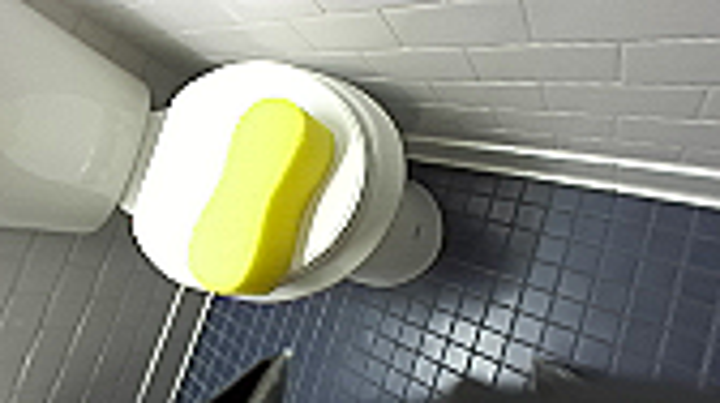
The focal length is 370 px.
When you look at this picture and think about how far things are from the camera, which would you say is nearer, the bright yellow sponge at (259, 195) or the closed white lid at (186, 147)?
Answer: The bright yellow sponge.
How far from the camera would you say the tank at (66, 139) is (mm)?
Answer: 666 millimetres.
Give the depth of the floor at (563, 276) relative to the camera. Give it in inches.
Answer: 27.0 inches.
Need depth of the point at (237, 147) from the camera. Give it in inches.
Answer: 17.7 inches.
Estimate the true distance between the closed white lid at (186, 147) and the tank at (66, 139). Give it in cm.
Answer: 23.0 centimetres.
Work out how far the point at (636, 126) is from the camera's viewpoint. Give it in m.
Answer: 0.484 metres.
